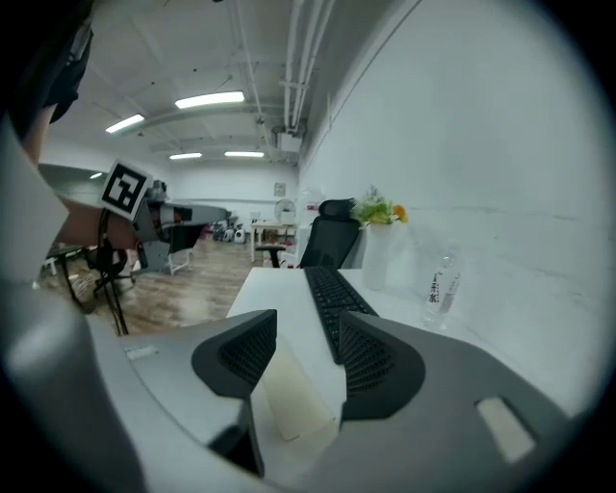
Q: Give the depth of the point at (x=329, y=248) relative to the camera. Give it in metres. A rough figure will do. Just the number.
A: 1.02
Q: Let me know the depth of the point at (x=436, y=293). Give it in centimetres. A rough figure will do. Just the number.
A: 27
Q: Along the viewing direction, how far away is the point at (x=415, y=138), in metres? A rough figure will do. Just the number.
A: 0.42
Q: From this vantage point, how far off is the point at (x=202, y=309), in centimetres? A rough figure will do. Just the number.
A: 116
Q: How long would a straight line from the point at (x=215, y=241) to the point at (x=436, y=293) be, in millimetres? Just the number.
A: 5057
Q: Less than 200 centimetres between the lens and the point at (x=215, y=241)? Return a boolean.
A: False
